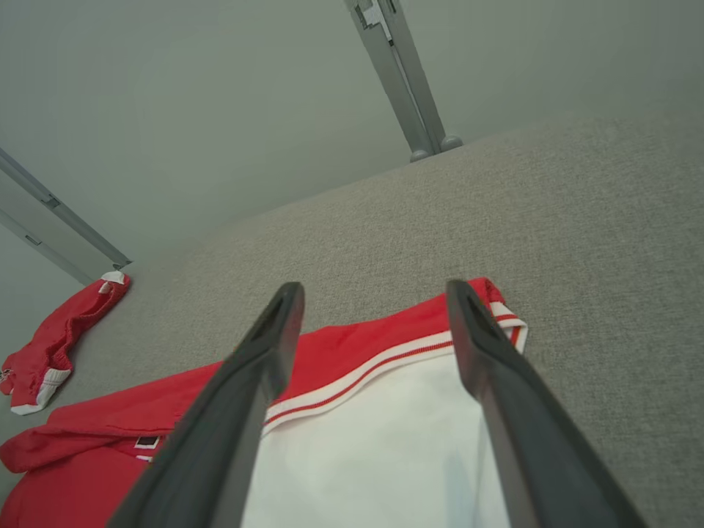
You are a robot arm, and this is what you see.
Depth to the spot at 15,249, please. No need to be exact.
825 mm.
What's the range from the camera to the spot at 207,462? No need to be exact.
61 mm.
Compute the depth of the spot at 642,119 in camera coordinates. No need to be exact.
266 mm.
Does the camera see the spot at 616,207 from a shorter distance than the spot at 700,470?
No.
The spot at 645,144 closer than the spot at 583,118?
Yes.
